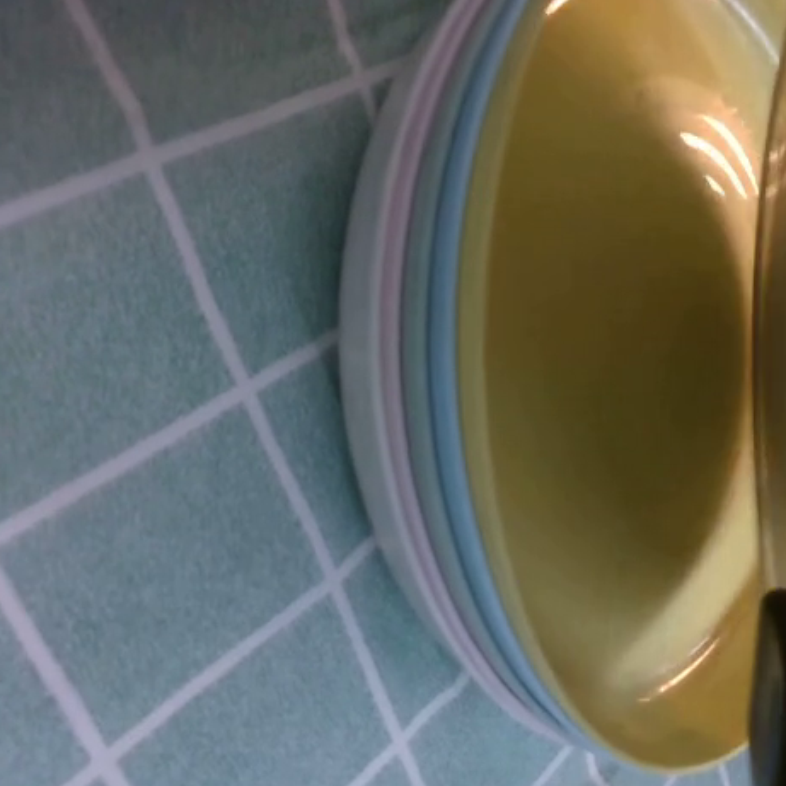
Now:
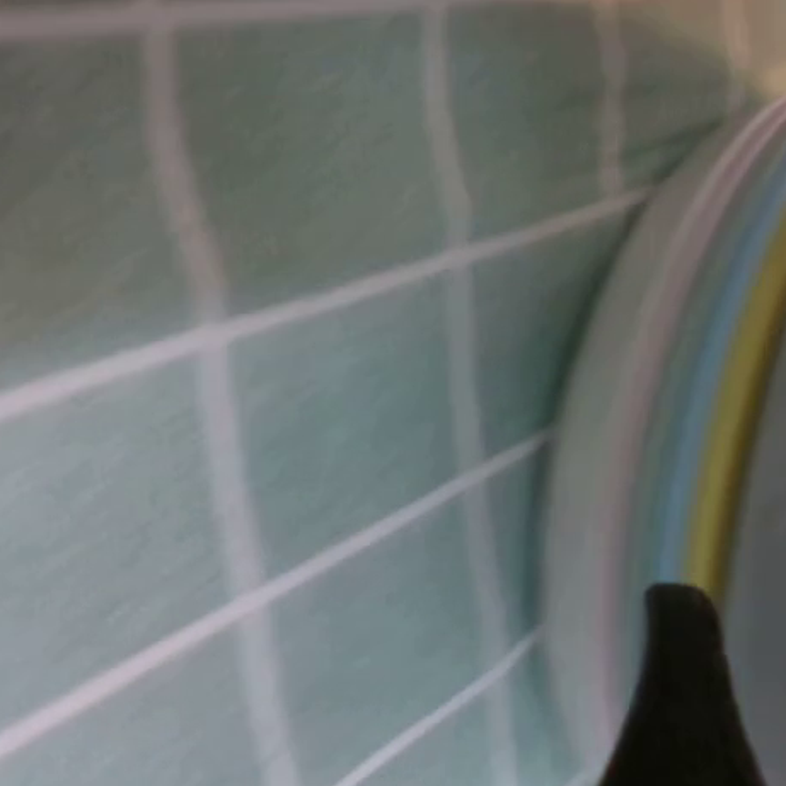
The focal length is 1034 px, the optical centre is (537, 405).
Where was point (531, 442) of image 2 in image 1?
[315, 343]
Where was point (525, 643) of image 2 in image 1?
[360, 553]
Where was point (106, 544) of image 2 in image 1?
out of view
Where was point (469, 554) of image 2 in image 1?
[259, 472]
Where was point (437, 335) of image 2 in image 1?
[153, 241]
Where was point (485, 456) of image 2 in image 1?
[254, 365]
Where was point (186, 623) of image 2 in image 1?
out of view
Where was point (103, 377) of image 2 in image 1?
out of view
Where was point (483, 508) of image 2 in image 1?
[266, 421]
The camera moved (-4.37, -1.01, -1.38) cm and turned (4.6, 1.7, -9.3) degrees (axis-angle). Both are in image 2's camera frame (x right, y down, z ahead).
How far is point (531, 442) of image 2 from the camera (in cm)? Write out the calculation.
In image 1: (315, 343)
Lens distortion: small
Corrected for the turn = (315, 343) rotated by (-4.6, -1.7, 9.3) degrees = (290, 388)
Disparity in x = 290 − 531 = -241 px
Pixels from centre = 290 − 537 = -247 px
Depth = (focal length × move right − pixels from centre × move ahead) / disparity = (1034 × (-4.37) − (-247) × (-1.38)) / (-241) = (-4518.58 − 340.86) / (-241) = -4859.44 / (-241) = 20.2 cm
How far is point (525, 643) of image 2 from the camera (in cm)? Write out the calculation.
In image 1: (360, 553)
Lens distortion: small
Corrected for the turn = (360, 553) rotated by (-4.6, -1.7, 9.3) degrees = (297, 606)
Disparity in x = 297 − 525 = -228 px
Pixels from centre = 297 − 537 = -240 px
Depth = (focal length × move right − pixels from centre × move ahead) / disparity = (1034 × (-4.37) − (-240) × (-1.38)) / (-228) = (-4518.58 − 331.2) / (-228) = -4849.78 / (-228) = 21.3 cm
